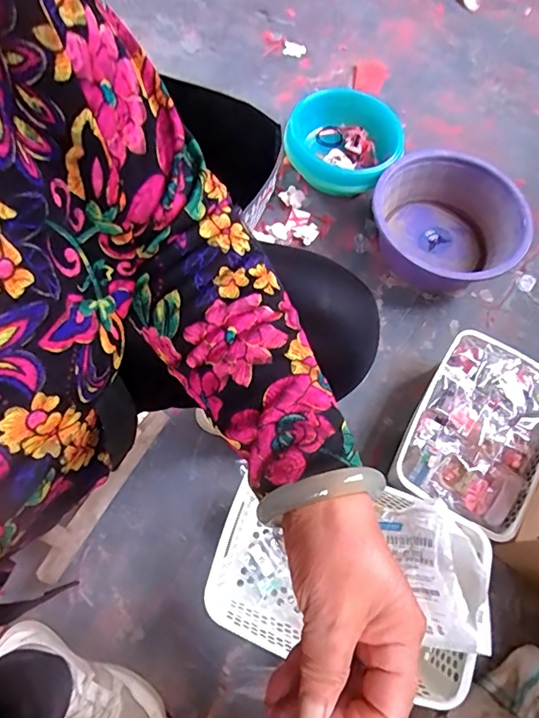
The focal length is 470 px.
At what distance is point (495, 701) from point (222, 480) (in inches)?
19.01

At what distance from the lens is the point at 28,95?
191 mm

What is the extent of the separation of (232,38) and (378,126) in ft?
1.86

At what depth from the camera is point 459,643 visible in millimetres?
504

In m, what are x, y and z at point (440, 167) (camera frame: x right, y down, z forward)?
(0.355, -0.396, 0.980)

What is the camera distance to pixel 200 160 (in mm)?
306

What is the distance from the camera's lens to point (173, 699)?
64.2cm

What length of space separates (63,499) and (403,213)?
86.8 centimetres

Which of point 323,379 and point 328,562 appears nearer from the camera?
point 328,562

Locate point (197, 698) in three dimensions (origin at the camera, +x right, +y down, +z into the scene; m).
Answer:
(-0.098, 0.459, 0.639)

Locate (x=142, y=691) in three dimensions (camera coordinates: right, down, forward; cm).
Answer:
(-16.7, 43.9, 62.4)

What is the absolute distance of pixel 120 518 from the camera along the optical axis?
2.387 feet

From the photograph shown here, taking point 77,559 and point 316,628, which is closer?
point 316,628

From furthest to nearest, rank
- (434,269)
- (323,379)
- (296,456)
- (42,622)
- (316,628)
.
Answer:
(434,269) → (42,622) → (323,379) → (296,456) → (316,628)

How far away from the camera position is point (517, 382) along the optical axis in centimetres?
74.6

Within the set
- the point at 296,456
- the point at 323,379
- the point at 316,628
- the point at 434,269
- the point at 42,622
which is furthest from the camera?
the point at 434,269

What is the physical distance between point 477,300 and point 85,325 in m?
0.85

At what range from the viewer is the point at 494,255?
920mm

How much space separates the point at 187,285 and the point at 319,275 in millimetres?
119

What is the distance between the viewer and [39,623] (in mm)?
659

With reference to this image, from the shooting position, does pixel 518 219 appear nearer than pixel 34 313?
No

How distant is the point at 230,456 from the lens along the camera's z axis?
773 mm

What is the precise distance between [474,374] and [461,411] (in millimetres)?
69
